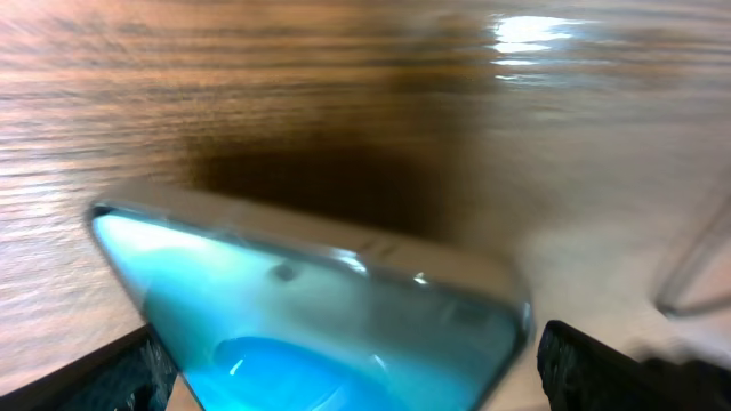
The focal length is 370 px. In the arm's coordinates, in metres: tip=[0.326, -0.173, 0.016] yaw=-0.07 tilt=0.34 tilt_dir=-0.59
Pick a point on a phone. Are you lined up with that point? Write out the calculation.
Phone: at (315, 314)
Where the gripper would land: (362, 337)
Offset right in the picture: about -0.011 m
Offset up in the picture: about 0.017 m
Picture right, in the arm's axes = (cos(yaw), sin(yaw)) = (cos(-0.07), sin(-0.07)) = (0.998, -0.070)
Picture up, in the arm's axes = (-sin(yaw), cos(yaw)) = (0.070, 0.998)
Move = offset right * picture right + offset up * picture up = -0.011 * (0.998, -0.070) + 0.017 * (0.070, 0.998) = (-0.010, 0.018) m
Target = tip + move = (0.326, -0.173) + (-0.010, 0.018) = (0.316, -0.155) m
Distance to move = sqrt((-0.010)^2 + 0.018^2) = 0.021 m
Lined up (within 0.02 m)? 0.021 >= 0.02, so no
